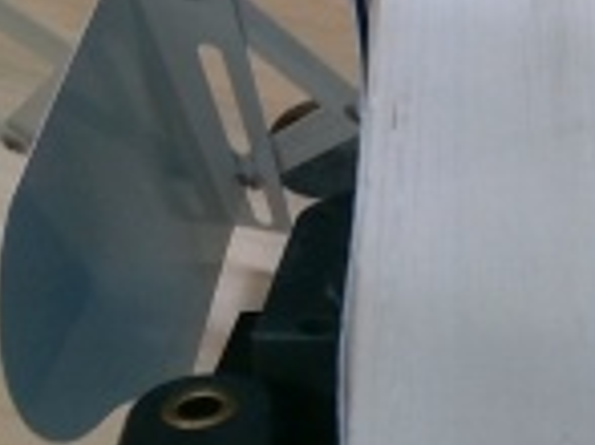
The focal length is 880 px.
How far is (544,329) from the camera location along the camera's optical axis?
70 millimetres

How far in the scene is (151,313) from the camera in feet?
0.90

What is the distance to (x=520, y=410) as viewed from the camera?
0.222ft

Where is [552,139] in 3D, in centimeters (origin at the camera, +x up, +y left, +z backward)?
(0.8, -2.3, -7.8)

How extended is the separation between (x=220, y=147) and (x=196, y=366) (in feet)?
0.27

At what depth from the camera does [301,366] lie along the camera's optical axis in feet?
0.26

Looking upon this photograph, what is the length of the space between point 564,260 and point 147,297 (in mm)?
209

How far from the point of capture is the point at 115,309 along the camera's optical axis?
0.25 meters

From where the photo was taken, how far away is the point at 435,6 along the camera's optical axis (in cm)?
8.4

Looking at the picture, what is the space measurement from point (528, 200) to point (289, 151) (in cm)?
20.8

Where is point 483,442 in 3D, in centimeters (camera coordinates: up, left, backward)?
(-1.7, -1.4, -6.7)

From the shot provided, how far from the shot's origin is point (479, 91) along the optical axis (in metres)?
0.08

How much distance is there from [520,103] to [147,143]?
181 mm

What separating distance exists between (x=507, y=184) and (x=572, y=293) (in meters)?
0.01

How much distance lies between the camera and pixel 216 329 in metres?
0.32

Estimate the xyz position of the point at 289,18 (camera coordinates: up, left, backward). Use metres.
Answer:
(0.091, 0.003, -0.396)

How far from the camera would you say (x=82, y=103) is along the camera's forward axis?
217 mm
